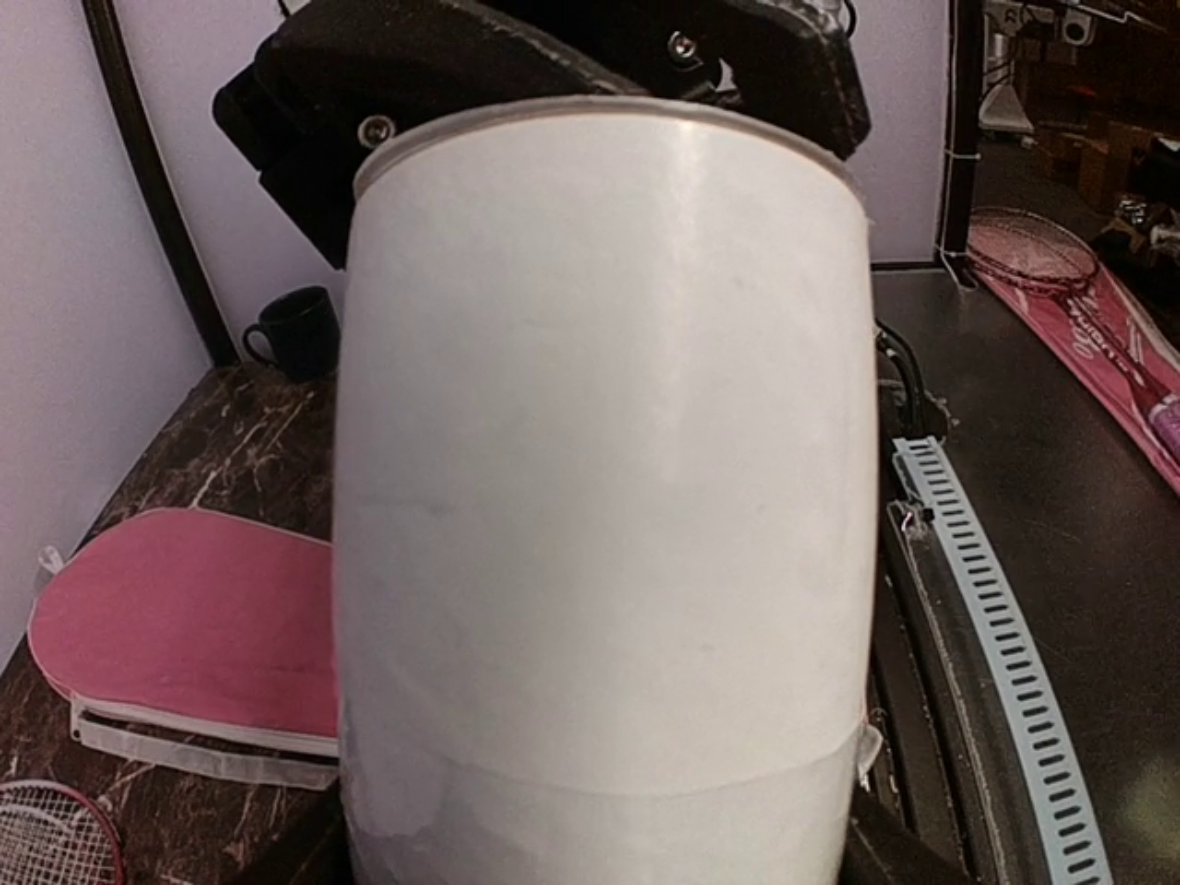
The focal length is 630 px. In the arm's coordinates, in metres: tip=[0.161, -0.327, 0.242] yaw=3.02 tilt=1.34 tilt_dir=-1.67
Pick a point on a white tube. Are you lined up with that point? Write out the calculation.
White tube: pixel (609, 441)
Where the gripper would land, going straight down: (589, 780)
Error right in the image ≈ 0.011 m
Error up in the image ≈ -0.005 m (as if seen from straight overhead; perspective puts the point's pixel above the landing spot)
Image right, in the arm's axes = (cos(yaw), sin(yaw)) = (cos(3.02), sin(3.02)) = (-0.993, 0.121)
Image up, in the arm's axes = (-sin(yaw), cos(yaw)) = (-0.121, -0.993)
Move = error right × image right + error up × image up = 0.011 × (-0.993, 0.121) + (-0.005) × (-0.121, -0.993) = (-0.010, 0.006) m
New position = tip + move = (0.161, -0.327) + (-0.010, 0.006) = (0.151, -0.321) m
Distance to move = √((-0.010)² + 0.006²) = 0.012 m
Lined up (within 0.02 m)? 0.012 < 0.02, so yes
